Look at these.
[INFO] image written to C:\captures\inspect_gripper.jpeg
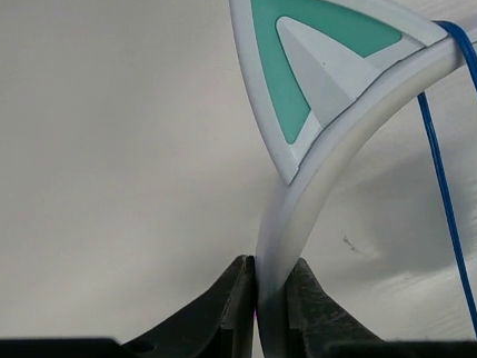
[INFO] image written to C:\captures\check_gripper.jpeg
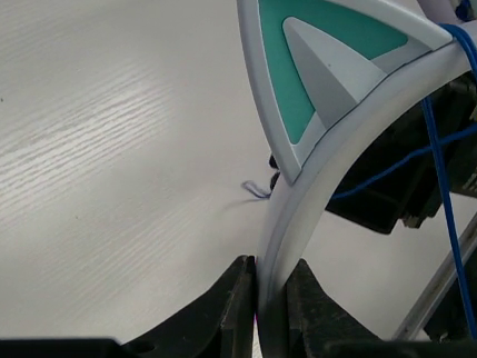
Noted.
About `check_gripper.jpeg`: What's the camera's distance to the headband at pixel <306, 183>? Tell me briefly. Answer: Maybe 0.111 metres.
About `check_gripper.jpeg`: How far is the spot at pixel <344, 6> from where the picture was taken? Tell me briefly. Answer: The camera is 0.104 metres from the spot at pixel <344, 6>.
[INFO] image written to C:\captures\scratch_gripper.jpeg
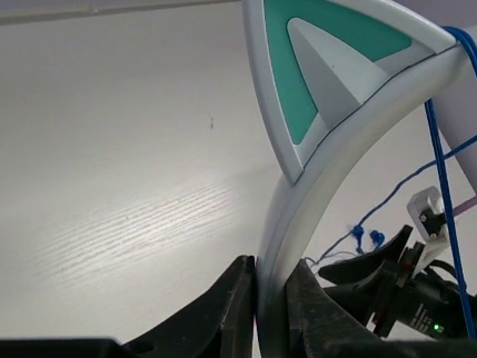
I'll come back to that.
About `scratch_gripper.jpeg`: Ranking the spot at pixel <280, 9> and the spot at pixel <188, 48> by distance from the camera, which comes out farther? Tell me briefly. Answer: The spot at pixel <188, 48> is farther.
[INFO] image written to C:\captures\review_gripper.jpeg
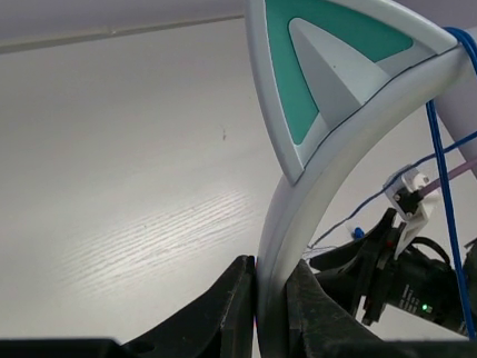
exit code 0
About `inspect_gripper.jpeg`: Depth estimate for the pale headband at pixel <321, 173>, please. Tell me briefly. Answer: 0.110 metres, roughly.
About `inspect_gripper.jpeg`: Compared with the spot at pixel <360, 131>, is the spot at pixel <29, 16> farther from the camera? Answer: yep
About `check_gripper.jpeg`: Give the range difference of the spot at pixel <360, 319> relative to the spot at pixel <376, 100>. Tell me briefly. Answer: By about 0.372 metres.
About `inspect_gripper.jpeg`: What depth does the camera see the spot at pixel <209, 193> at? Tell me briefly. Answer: The depth is 0.259 metres.
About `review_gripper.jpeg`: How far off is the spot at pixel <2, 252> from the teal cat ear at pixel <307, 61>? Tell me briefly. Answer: Around 0.485 metres, point to point.
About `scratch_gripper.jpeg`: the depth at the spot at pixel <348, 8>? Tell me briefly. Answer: Close to 0.104 metres.
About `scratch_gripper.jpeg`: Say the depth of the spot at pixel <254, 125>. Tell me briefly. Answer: Maybe 0.658 metres.
